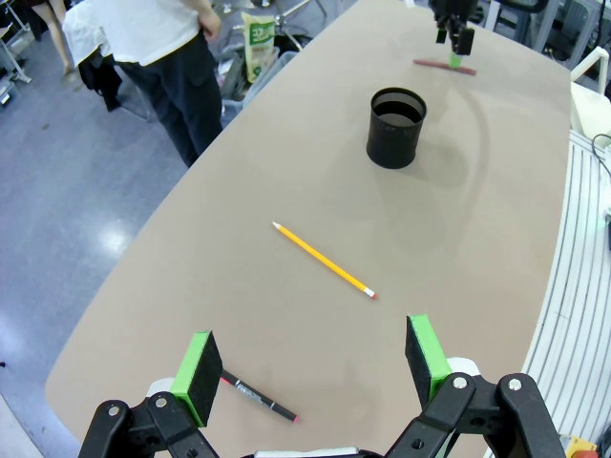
For the log: distance between the yellow pencil at (x=281, y=228) and the pen holder at (x=397, y=109)? I need it in cm.
~25.9cm
What's the grasp width for the pen holder? I need it in cm.
Approximately 7.1cm.
